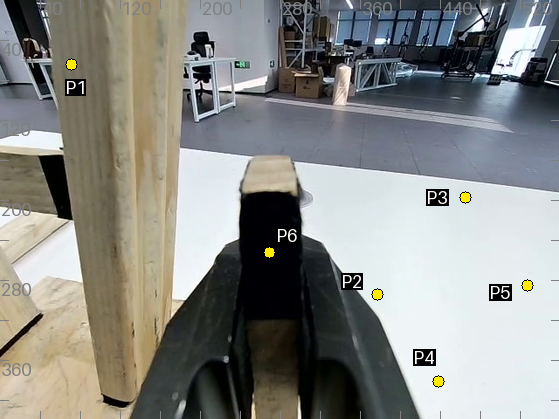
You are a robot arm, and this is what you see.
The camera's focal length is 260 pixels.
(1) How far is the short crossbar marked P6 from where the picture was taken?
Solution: about 0.060 metres
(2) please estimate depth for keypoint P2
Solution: about 0.228 metres
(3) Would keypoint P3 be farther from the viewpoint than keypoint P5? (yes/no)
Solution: yes
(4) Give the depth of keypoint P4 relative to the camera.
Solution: about 0.169 metres
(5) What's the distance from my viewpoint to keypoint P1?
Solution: about 0.060 metres
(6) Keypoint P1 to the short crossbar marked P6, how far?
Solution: about 0.063 metres
